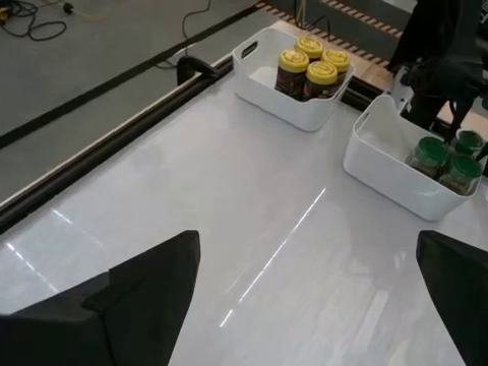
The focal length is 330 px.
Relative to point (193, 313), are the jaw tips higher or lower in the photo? higher
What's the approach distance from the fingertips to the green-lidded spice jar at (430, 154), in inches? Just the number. 13.3
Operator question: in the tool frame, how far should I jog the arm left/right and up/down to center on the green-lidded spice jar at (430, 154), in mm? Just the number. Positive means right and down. +192, +55
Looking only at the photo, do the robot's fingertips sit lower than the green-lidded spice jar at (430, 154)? yes
